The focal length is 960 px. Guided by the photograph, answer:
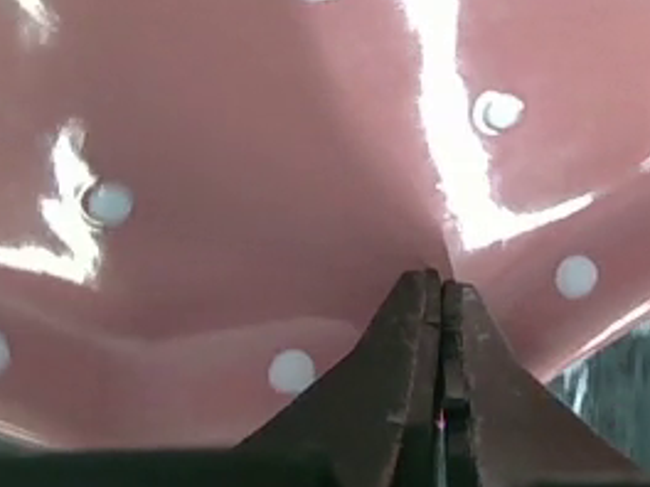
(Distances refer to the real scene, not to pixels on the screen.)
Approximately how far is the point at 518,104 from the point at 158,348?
0.067 meters

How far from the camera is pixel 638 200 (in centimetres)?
15.5

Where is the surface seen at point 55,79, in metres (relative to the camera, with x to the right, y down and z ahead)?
(-0.037, -0.023, 0.138)

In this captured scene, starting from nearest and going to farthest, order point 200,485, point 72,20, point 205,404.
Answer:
1. point 200,485
2. point 72,20
3. point 205,404

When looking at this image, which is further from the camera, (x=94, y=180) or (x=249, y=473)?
(x=94, y=180)

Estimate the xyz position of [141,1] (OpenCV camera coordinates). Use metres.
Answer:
(-0.025, -0.033, 0.134)

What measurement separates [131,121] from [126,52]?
1.0 centimetres

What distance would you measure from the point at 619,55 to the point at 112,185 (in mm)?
79

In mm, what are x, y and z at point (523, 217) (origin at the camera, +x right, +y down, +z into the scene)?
(32, -4, 154)

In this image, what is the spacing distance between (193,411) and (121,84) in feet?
0.170

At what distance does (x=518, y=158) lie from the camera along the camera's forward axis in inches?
5.88

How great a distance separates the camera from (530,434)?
3.34 inches

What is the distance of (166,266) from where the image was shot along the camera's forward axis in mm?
150

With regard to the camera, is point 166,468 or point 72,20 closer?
point 166,468

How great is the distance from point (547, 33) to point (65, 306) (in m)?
0.084

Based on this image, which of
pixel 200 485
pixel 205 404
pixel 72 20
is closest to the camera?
pixel 200 485

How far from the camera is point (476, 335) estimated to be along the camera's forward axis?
114mm

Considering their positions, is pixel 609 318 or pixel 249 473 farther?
pixel 609 318

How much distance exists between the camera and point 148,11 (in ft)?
0.443

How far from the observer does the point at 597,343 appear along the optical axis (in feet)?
0.519

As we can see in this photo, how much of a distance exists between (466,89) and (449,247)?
1.01 inches

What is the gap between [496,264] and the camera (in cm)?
15.5

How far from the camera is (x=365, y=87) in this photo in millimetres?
142
